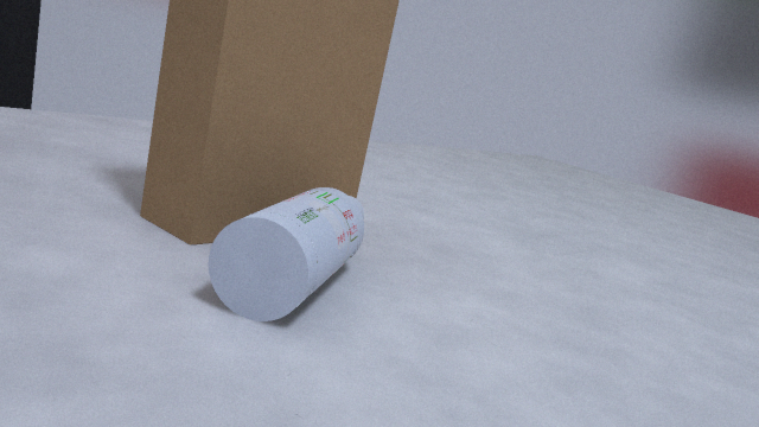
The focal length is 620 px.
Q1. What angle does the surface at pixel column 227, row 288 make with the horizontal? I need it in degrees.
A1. 90 deg.

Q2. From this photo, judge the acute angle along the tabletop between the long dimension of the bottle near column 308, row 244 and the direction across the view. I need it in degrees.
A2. 77 deg.

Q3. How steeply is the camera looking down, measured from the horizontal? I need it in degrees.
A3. 13 deg.

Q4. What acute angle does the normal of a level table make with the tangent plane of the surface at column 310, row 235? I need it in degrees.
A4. 47 deg.

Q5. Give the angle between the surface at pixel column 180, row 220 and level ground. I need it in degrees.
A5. 90 deg.

